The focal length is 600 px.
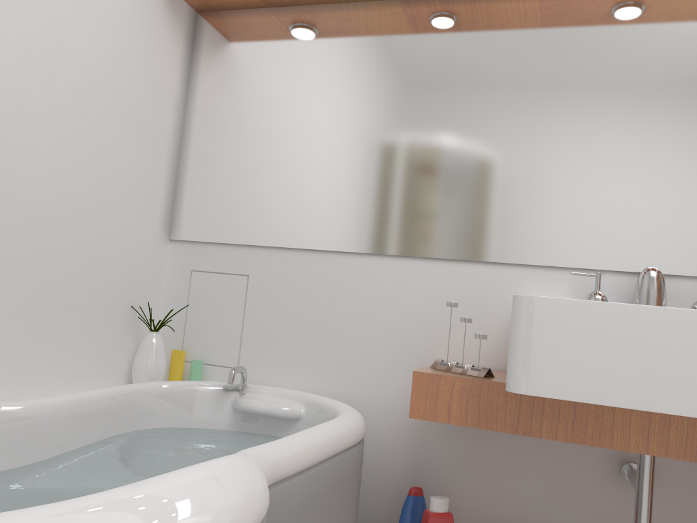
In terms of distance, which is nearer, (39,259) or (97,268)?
(39,259)

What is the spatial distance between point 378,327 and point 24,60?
4.19 ft

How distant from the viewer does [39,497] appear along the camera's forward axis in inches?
45.8

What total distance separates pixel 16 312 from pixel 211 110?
3.35 feet

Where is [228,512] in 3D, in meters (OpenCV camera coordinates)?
(-0.13, 0.28, 0.68)

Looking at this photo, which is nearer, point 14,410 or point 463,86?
point 14,410

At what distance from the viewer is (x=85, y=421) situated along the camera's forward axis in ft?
5.08

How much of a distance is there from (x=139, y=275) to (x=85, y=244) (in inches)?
11.4

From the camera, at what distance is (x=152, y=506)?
0.59m

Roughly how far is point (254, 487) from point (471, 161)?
1.41m

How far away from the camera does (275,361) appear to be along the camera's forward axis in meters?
2.09

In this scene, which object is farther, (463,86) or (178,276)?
(178,276)

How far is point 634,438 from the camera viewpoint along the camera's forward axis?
1.41 metres

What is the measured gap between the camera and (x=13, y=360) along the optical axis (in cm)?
163

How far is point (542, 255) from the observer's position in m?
1.85

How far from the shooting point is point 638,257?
69.6 inches

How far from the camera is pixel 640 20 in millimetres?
1834

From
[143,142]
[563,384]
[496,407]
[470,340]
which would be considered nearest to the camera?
[563,384]

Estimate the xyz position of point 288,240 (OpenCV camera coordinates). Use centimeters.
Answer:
(-21, -8, 211)

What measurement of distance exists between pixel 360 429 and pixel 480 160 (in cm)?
93

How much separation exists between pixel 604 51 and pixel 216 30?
1382mm

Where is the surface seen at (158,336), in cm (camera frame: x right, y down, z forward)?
(-65, 26, 207)

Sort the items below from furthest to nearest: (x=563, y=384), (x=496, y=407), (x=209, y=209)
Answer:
(x=209, y=209) > (x=496, y=407) > (x=563, y=384)
